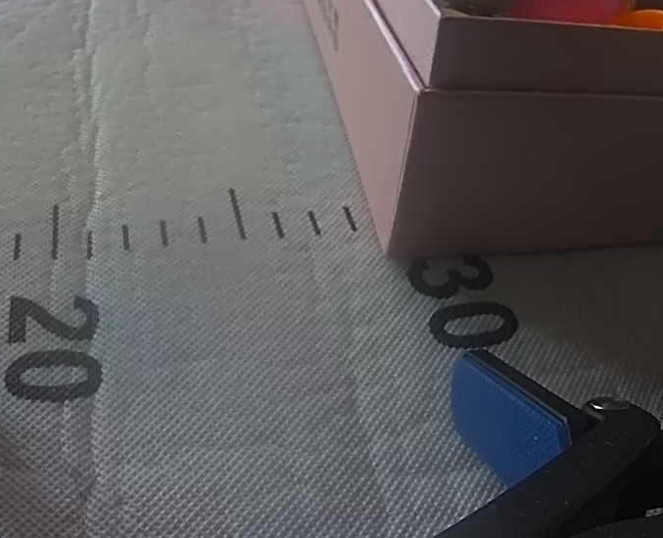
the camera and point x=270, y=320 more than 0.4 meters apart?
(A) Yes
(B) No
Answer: (B)
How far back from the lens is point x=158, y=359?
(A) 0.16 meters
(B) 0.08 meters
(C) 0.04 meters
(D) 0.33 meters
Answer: (A)
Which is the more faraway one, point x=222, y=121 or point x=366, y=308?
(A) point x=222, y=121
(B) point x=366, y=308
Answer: (A)
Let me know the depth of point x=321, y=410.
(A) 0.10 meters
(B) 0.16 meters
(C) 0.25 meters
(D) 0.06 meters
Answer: (B)
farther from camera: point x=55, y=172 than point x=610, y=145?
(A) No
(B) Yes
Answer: (B)
